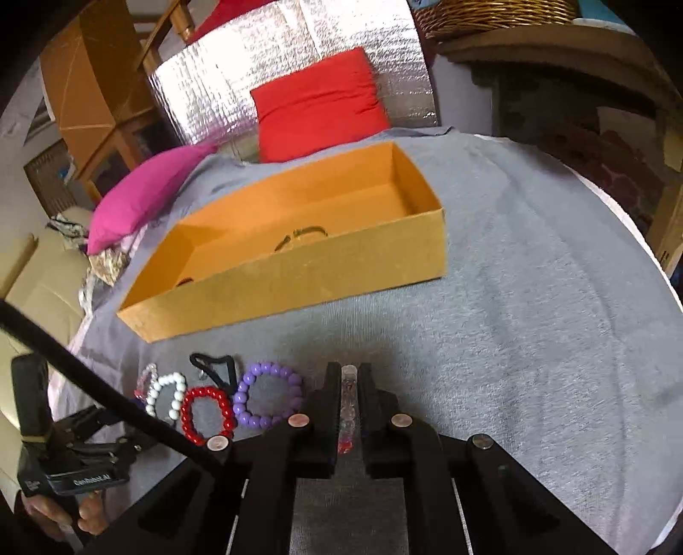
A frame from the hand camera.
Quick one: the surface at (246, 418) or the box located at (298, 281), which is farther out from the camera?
box located at (298, 281)
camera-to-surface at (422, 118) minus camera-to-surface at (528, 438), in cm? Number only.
62.5
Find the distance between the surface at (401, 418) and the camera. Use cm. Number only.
7.1
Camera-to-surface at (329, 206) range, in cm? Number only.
33.0
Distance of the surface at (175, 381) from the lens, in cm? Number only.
21.0
